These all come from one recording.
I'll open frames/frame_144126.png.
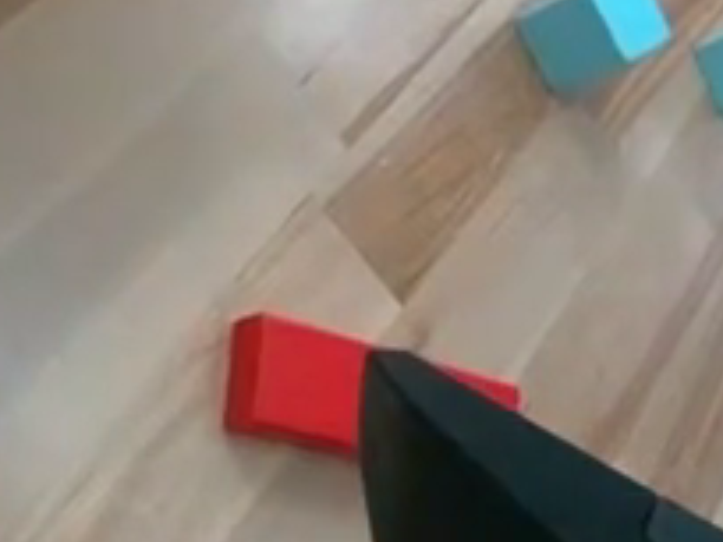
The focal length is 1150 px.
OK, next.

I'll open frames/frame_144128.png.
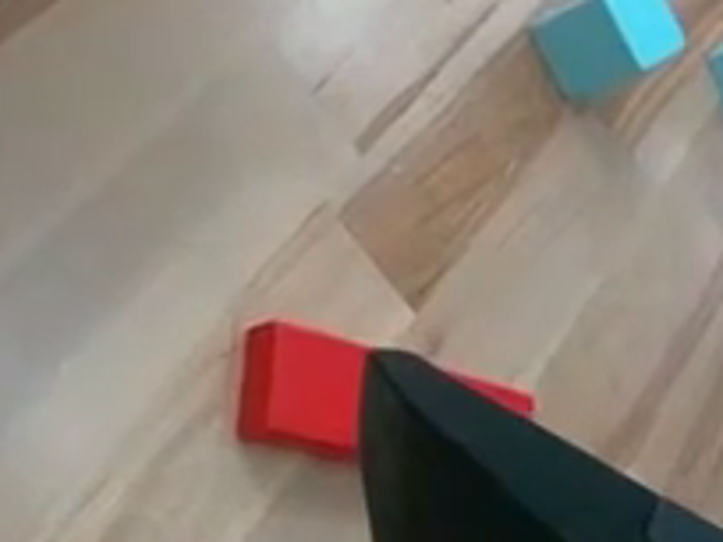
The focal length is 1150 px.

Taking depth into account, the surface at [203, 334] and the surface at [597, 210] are 6.4 inches apart.
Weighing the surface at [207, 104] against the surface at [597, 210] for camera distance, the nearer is the surface at [207, 104].
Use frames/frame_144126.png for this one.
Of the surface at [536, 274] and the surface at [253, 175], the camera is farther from the surface at [536, 274].
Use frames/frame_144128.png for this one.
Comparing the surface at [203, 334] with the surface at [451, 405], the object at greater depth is the surface at [203, 334].
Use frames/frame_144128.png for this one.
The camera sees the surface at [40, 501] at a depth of 10.1 inches.
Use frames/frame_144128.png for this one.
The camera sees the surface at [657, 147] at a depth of 17.0 inches.
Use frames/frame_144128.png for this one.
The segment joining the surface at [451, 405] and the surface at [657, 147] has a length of 13.9 inches.
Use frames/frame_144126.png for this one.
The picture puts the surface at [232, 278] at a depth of 12.0 inches.
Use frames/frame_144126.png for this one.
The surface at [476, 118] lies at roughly 14.9 inches from the camera.
